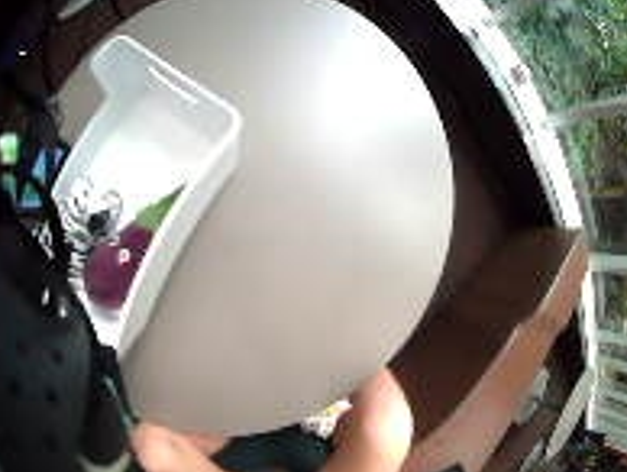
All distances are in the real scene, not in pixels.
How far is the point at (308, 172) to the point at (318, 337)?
11.5 in

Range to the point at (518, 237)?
41.0 in

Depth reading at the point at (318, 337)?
16.9 in

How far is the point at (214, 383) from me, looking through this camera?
15.3 in

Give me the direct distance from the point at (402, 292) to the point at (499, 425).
36.6 in

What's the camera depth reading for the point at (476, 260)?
43.5 in

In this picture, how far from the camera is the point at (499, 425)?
25.4 in

